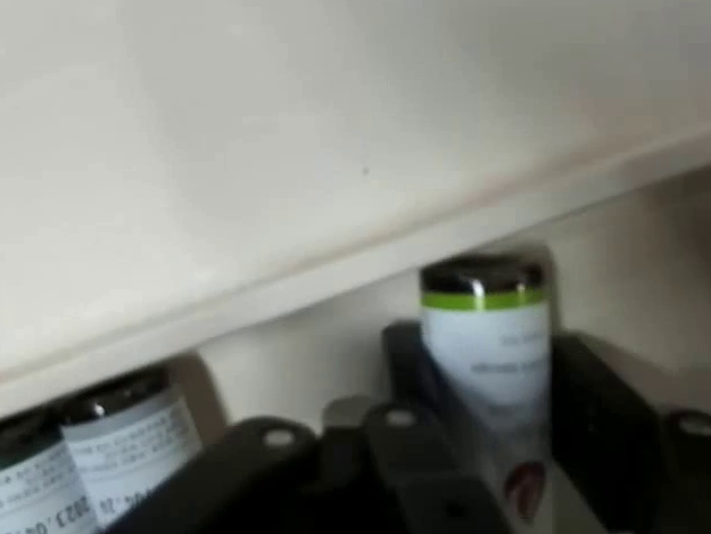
the tray @ (333, 96) camera depth: 16.8cm
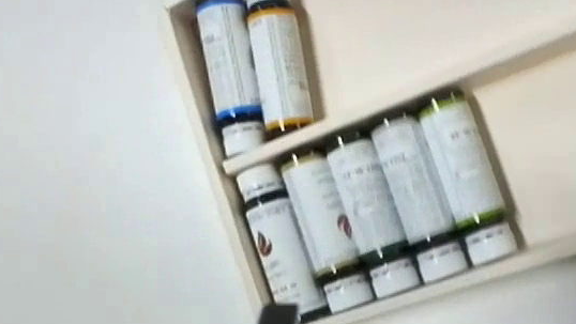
point (393, 34) camera depth: 39.2cm
